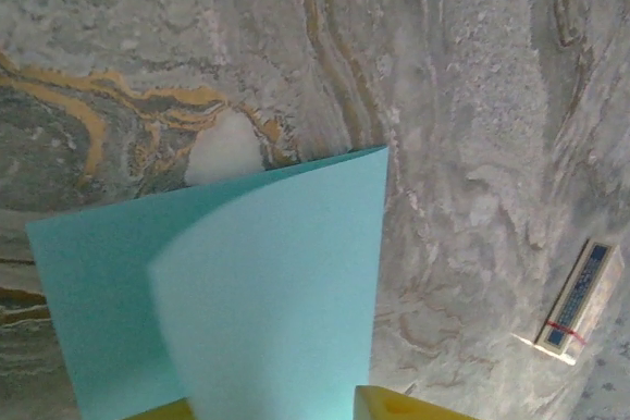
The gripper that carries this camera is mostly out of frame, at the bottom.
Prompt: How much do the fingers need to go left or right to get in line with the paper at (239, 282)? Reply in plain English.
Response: The TCP must translate sideways to align with the paper at (239, 282), by 0.5 inches to the left.

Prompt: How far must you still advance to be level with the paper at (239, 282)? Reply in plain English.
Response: Depth-wise, along the approach, the paper at (239, 282) lies in front of the fingers by 0.7 inches.

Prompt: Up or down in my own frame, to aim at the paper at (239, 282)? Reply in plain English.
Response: For the jaws to point directly at the paper at (239, 282), the camera frame direction is up.

